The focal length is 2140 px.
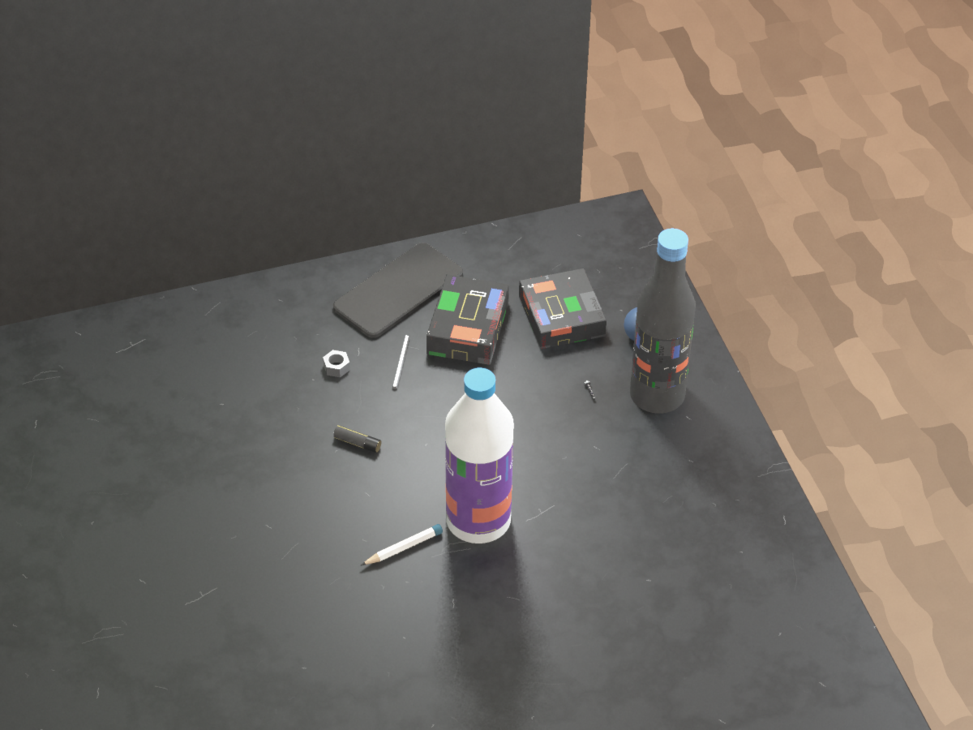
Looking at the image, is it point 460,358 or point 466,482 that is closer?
point 466,482

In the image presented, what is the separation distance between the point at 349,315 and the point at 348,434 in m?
0.177

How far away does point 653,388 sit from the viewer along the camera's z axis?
2265mm

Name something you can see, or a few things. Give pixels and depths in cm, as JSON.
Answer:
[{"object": "pencil", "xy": [405, 544], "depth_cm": 215.7}]

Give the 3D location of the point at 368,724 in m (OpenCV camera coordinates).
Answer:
(-0.112, 0.340, 2.025)

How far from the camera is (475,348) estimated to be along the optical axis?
2.321 metres

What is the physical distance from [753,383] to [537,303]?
3.849ft

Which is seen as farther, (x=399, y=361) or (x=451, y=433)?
(x=399, y=361)

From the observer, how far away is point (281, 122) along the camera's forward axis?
2.584 m

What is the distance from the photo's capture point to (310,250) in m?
2.753

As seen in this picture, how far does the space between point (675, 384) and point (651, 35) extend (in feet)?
6.299

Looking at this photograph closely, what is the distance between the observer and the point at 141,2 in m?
2.394

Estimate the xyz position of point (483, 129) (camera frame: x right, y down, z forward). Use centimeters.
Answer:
(-0.4, -29.7, 269.4)

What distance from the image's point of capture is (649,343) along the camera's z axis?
7.279ft

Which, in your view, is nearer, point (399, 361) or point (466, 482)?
point (466, 482)

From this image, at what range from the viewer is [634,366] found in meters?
2.267

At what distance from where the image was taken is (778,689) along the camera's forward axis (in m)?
2.056

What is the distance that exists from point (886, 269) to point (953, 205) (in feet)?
0.691
